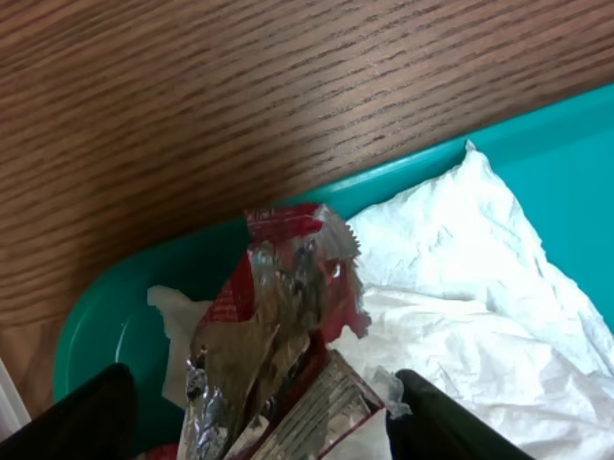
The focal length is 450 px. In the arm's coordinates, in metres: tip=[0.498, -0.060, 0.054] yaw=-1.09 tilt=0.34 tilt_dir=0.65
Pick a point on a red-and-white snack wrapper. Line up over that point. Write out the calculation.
Red-and-white snack wrapper: pixel (284, 306)
Where the gripper would land: (259, 387)
Gap right in the image ≈ 0.005 m
Gap up in the image ≈ 0.020 m
Image right, in the arm's axes = (cos(yaw), sin(yaw)) = (cos(-1.09), sin(-1.09)) = (0.462, -0.887)
Image up, in the arm's axes = (-sin(yaw), cos(yaw)) = (0.887, 0.462)
Move = gap right × image right + gap up × image up = 0.005 × (0.462, -0.887) + 0.020 × (0.887, 0.462) = (0.020, 0.005) m
New position = tip + move = (0.498, -0.060) + (0.020, 0.005) = (0.518, -0.055) m
Distance to move = √(0.020² + 0.005²) = 0.021 m
Lined up to begin with (within 0.02 m)? 0.021 ≥ 0.02, so no
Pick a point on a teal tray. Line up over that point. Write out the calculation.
Teal tray: pixel (594, 159)
Where the gripper would land: (259, 387)
Gap right in the image ≈ 0.099 m
Gap up in the image ≈ 0.052 m
Image right, in the arm's axes = (cos(yaw), sin(yaw)) = (cos(-1.09), sin(-1.09)) = (0.462, -0.887)
Image up, in the arm's axes = (-sin(yaw), cos(yaw)) = (0.887, 0.462)
Move = gap right × image right + gap up × image up = 0.099 × (0.462, -0.887) + 0.052 × (0.887, 0.462) = (0.092, -0.064) m
New position = tip + move = (0.498, -0.060) + (0.092, -0.064) = (0.590, -0.124) m
Distance to move = √(0.092² + (-0.064)²) = 0.112 m
Lined up to begin with (within 0.02 m)? 0.112 ≥ 0.02, so no
